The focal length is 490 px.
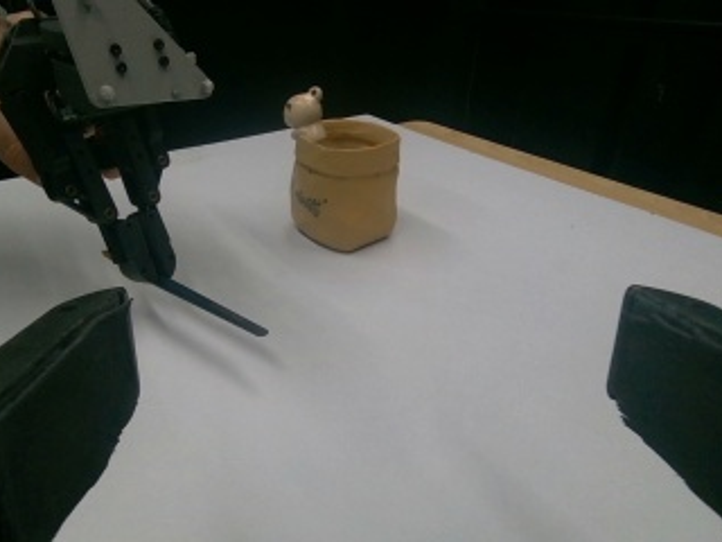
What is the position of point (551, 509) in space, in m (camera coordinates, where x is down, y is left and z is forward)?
(0.091, -0.072, 0.192)

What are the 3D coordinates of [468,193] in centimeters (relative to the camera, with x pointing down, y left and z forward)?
(-7.2, -9.8, 46.2)

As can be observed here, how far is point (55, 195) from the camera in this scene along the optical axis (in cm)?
24.1

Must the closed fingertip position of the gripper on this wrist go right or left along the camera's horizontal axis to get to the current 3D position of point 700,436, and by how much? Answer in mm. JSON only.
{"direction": "right", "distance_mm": 49}

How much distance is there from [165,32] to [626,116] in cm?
136.3

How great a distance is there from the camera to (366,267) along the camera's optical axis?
0.34m

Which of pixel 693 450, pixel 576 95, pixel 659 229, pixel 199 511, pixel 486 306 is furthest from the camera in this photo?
pixel 576 95

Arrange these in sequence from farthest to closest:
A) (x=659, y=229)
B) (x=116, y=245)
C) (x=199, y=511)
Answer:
(x=659, y=229), (x=116, y=245), (x=199, y=511)

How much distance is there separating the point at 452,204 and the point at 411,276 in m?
0.13

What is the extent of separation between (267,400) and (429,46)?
1358mm

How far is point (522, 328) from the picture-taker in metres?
0.29

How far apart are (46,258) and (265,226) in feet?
0.53

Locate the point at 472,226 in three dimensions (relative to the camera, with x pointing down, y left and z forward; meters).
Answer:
(-0.035, -0.088, 0.400)

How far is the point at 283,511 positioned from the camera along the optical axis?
184 mm

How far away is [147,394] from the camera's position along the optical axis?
0.762 ft

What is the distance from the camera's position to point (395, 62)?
52.24 inches

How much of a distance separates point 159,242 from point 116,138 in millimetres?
61

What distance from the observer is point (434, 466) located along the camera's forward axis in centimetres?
20.6

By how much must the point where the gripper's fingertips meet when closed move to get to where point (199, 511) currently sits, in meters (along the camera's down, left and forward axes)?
(0.083, 0.063, 0.070)

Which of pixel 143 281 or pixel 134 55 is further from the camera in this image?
pixel 143 281

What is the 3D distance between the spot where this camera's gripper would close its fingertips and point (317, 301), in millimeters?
194

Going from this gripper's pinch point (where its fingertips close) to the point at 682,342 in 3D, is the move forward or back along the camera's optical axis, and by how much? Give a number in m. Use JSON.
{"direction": "back", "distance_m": 0.037}

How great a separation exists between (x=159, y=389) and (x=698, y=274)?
351mm

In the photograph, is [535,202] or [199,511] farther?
[535,202]

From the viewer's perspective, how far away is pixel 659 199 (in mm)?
497

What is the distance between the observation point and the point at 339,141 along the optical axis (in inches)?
14.91

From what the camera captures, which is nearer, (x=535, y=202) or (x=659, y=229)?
(x=659, y=229)
